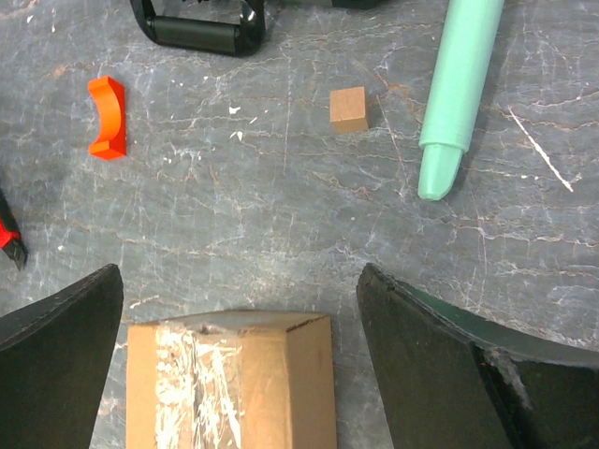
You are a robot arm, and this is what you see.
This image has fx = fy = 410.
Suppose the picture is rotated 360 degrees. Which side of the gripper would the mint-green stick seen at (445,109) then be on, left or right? right
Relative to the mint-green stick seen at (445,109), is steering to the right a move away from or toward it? toward
